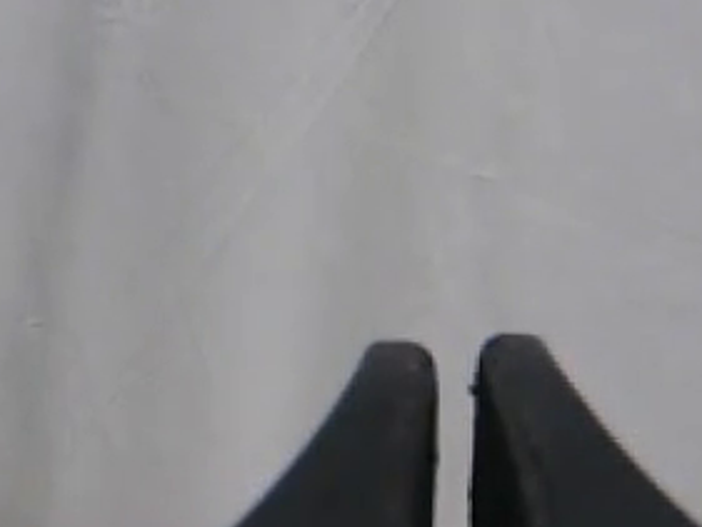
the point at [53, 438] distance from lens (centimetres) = 97.7
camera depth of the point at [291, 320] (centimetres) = 90.2
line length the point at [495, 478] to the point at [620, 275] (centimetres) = 73.1
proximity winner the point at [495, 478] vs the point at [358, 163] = point at [495, 478]
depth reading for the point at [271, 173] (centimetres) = 90.4
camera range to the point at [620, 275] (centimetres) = 81.2
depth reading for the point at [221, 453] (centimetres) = 92.5
